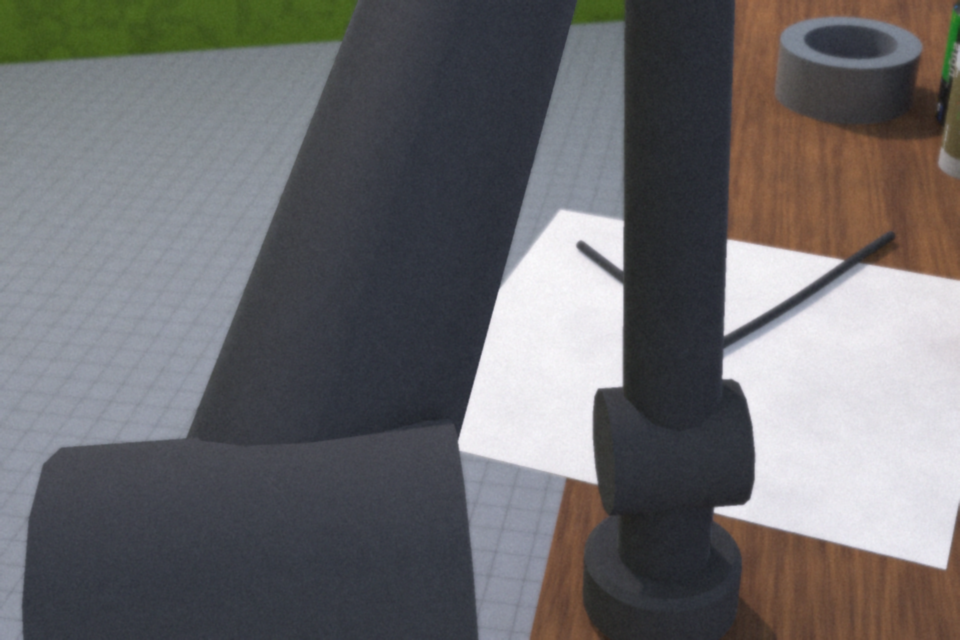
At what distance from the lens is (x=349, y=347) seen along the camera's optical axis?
0.221 metres

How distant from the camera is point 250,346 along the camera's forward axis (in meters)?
0.225

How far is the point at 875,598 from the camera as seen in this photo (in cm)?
68.1

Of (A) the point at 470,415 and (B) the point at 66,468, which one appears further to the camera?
(A) the point at 470,415

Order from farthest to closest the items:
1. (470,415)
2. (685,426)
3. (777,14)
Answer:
(777,14) > (470,415) > (685,426)

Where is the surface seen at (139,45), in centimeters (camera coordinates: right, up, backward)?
(-83.8, 67.6, -346.0)

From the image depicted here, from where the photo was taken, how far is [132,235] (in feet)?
8.857

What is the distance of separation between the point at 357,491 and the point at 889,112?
1018 millimetres

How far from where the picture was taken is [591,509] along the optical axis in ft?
2.426

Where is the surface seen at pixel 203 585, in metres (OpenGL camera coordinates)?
(-0.038, -0.036, -0.191)

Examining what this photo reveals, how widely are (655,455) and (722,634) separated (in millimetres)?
111

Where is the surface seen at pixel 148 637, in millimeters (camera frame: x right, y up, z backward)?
(-45, -43, -190)

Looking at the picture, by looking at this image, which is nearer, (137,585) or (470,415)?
(137,585)

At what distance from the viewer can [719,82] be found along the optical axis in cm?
55.0

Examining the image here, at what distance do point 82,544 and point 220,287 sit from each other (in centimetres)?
237.6

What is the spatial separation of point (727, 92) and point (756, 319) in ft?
1.123

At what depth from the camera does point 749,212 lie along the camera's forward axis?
101.3 centimetres

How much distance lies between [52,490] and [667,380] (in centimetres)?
41.6

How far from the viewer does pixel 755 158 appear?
3.564 ft

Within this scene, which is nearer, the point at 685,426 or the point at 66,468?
the point at 66,468

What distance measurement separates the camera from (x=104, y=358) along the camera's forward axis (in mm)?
2344

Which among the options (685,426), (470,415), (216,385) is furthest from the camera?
(470,415)

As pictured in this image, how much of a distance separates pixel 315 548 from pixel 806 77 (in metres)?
1.008
